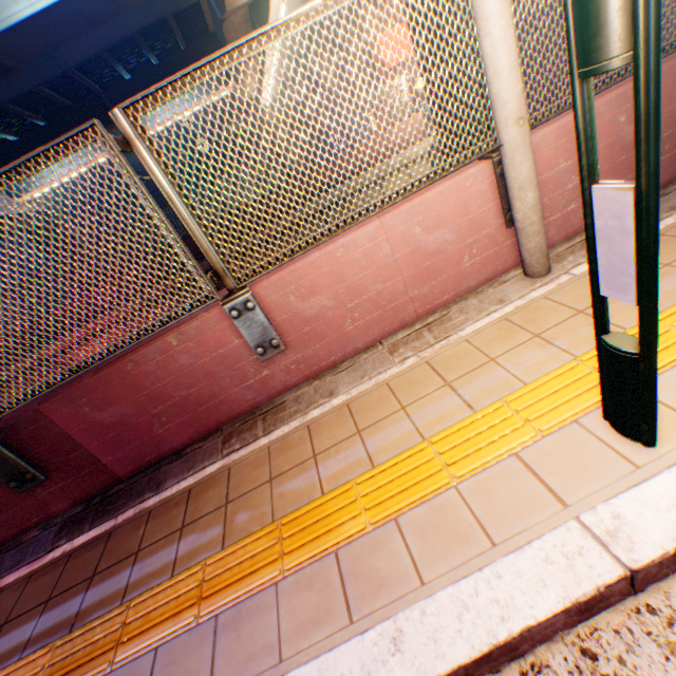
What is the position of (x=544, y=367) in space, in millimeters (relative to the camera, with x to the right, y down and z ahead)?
(1268, 178, 2076)

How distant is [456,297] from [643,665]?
2.40m

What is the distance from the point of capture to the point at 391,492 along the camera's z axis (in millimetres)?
1830

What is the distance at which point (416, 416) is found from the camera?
220 cm

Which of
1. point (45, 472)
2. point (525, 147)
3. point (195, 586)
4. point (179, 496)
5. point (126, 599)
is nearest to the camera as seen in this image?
point (195, 586)

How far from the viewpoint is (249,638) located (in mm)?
1562

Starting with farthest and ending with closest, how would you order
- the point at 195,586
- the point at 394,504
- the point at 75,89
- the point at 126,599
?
the point at 75,89 → the point at 126,599 → the point at 195,586 → the point at 394,504

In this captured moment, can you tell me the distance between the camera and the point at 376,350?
2.95 m

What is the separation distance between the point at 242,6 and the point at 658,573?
18988 mm

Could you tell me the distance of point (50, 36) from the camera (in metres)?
10.4

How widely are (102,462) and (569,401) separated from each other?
11.6 ft

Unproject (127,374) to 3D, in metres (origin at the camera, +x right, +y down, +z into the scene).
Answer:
(-1.66, 0.29, 2.66)

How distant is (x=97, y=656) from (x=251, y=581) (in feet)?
3.10

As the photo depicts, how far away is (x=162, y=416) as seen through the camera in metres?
2.88

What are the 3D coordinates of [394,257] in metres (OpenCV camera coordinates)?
(0.46, -0.66, 2.75)

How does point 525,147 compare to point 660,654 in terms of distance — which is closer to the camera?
point 660,654

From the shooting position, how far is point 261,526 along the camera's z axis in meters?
2.04

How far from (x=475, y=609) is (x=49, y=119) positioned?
2721cm

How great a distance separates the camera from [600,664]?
1182 mm

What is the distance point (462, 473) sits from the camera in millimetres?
1744

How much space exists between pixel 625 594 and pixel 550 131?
2.95 meters

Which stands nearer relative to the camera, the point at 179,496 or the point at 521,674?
the point at 521,674

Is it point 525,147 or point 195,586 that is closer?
point 195,586
